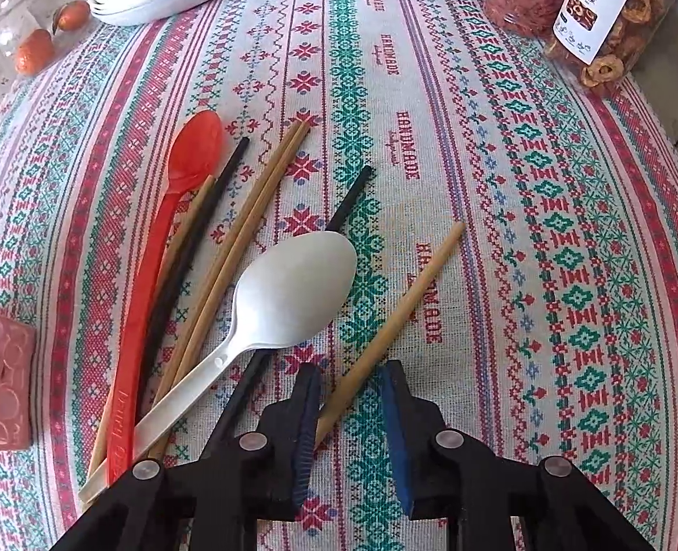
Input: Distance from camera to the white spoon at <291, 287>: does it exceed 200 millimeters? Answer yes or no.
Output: No
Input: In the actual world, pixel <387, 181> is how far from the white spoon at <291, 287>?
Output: About 65 millimeters
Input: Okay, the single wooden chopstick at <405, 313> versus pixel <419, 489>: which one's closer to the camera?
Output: Pixel <419, 489>
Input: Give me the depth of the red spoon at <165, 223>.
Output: About 138 millimeters
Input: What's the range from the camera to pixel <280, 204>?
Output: About 148 millimeters
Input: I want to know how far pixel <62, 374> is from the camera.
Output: About 129 millimeters
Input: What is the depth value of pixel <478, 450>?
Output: About 70 millimeters
